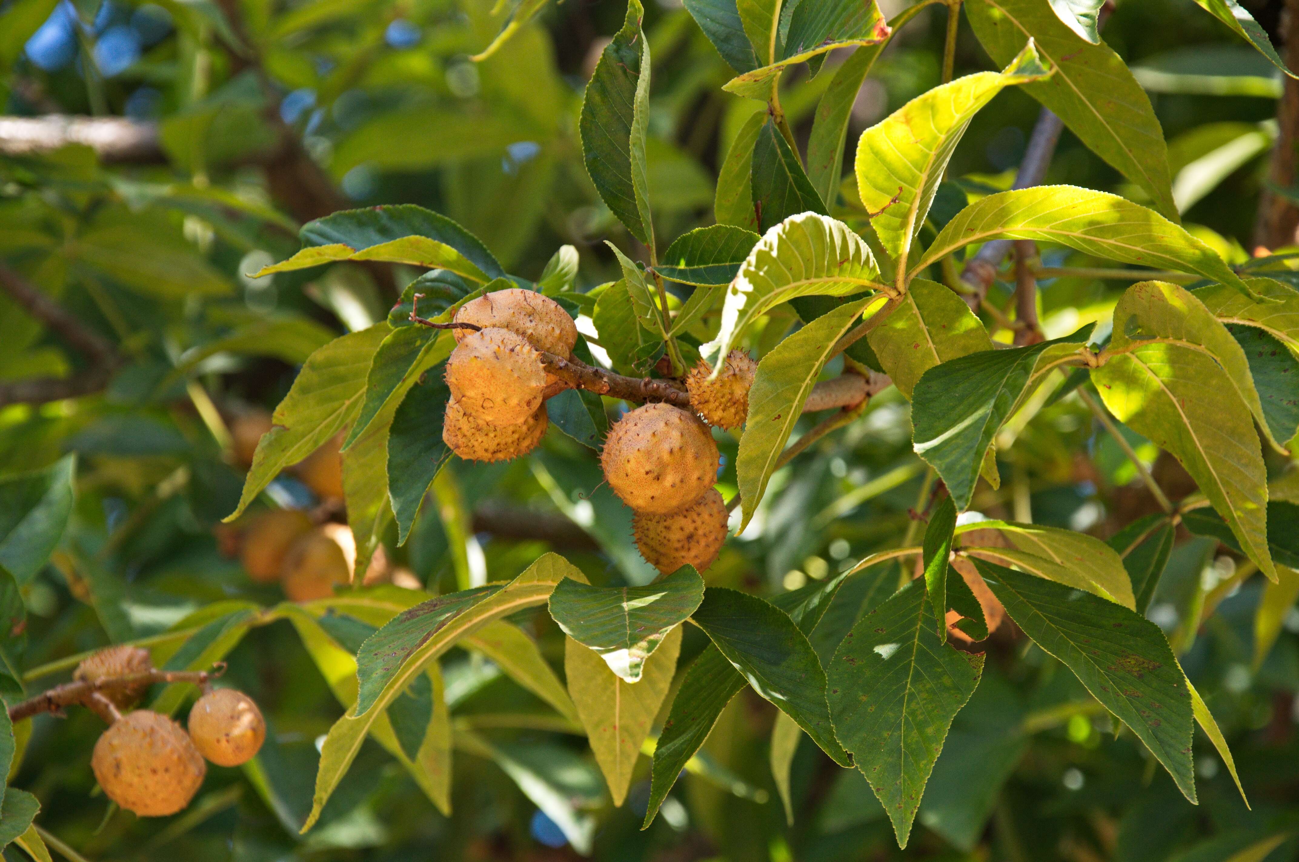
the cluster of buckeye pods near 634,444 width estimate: 9.7 centimetres
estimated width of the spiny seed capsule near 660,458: 3.5 centimetres
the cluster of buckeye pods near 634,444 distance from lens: 52.2 centimetres
